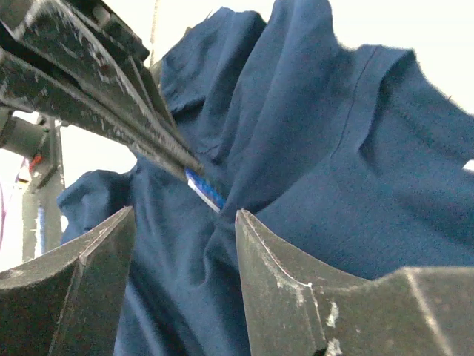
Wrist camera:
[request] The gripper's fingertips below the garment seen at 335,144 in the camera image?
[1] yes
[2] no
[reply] 1
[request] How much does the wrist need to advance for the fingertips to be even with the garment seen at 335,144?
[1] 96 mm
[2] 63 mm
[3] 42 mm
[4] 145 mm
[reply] 2
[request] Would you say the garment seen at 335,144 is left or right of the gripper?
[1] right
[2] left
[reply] 1
